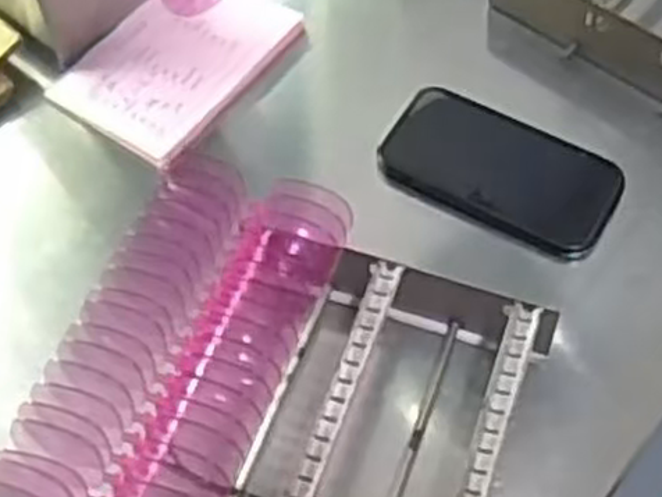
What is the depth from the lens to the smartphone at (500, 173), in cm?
72.8
